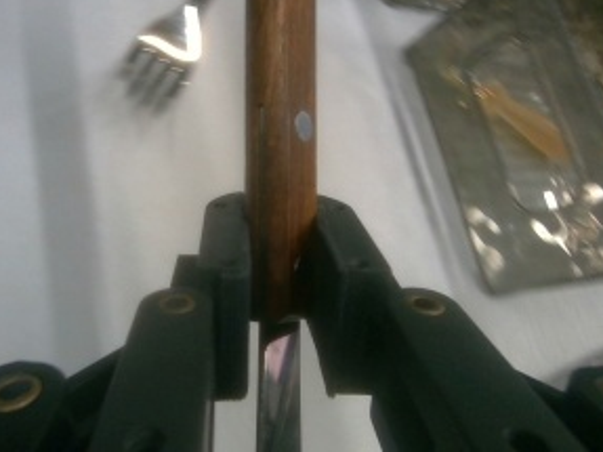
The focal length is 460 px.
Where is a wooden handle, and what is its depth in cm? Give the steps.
Location: (280, 186)
Edge pixels: (246, 134), (316, 134)
Apparent span = 316 − 246 = 70 px
Physical span ≈ 1.3 cm
Depth = focal length × physical span / apparent span = 460 × 1.3 / 70 = 8.5 cm
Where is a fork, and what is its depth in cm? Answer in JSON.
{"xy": [164, 53], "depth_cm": 18.6}
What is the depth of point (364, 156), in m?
0.22
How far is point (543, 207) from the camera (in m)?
0.20
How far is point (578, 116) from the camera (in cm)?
18.9
